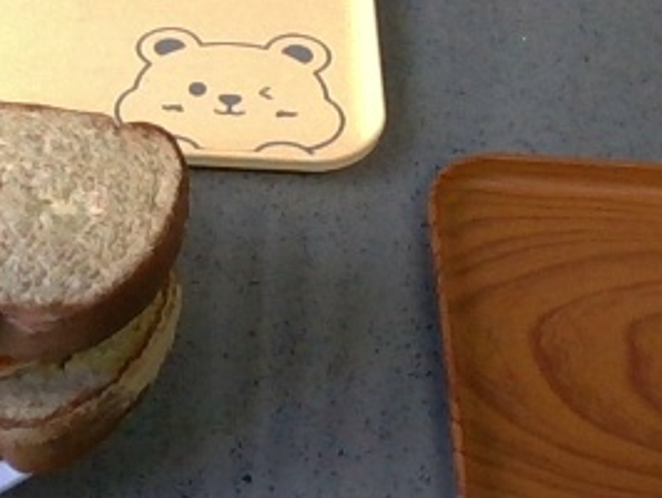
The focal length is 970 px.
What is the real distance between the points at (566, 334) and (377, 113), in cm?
13.8
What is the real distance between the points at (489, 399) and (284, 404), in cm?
7.7
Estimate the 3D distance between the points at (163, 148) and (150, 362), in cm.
7.4
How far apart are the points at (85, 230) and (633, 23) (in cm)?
36.8
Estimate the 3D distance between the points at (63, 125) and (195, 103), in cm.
13.5
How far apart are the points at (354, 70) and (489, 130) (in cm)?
7.1
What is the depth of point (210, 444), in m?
0.35
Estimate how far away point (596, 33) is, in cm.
50.8
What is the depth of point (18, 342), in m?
0.29
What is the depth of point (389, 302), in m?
0.40
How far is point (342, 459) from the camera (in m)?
0.35
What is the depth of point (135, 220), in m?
0.30
